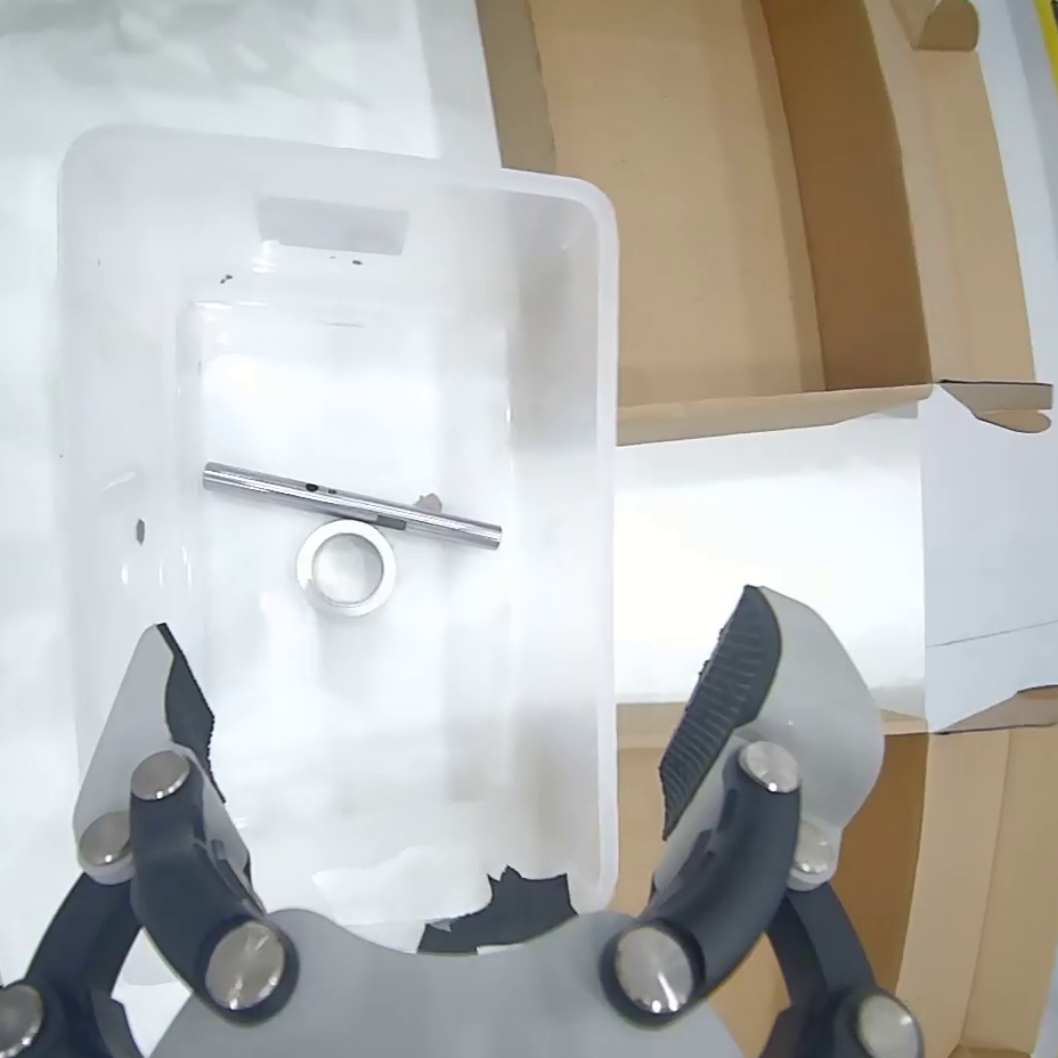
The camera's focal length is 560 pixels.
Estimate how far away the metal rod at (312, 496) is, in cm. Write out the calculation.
Real span ≈ 15.5 cm
Opposite edges: (203, 472), (501, 539)
Apparent span = √((501 - 203)² + (539 - 472)²) = 305 px
Depth = focal length × real span / apparent span = 560 × 15.5 / 305 = 28.5 cm
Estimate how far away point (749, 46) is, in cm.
34.1
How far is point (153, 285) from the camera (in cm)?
25.1
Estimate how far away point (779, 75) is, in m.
0.336
